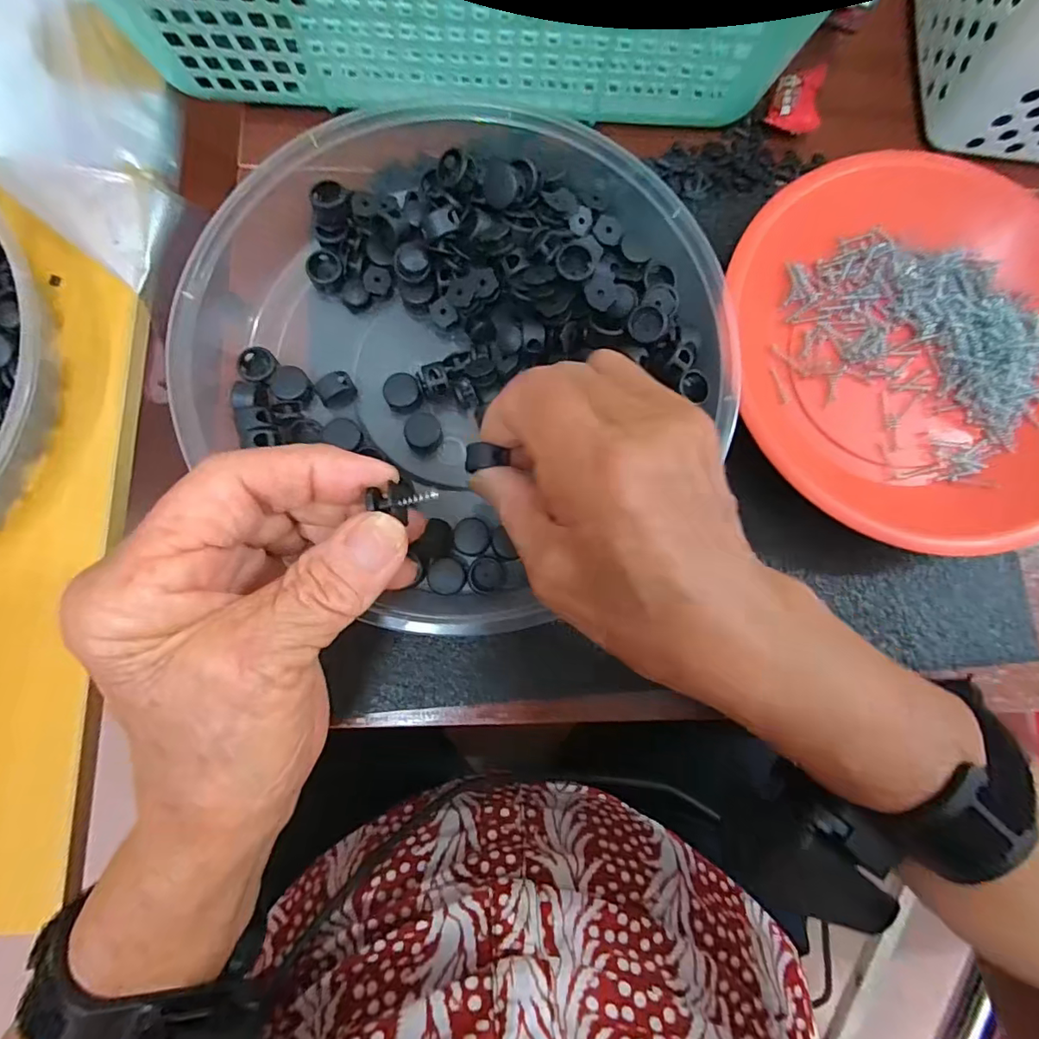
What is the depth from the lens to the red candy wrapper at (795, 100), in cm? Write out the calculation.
Opposite edges: (797, 72), (797, 136)
Actual span across the line of sight ≈ 3.6 cm
Apparent span = 136 - 72 = 64 px
Focal length ≈ 520 px
Depth = focal length * actual span / apparent span = 520 * 3.6 / 64 = 29.2 cm
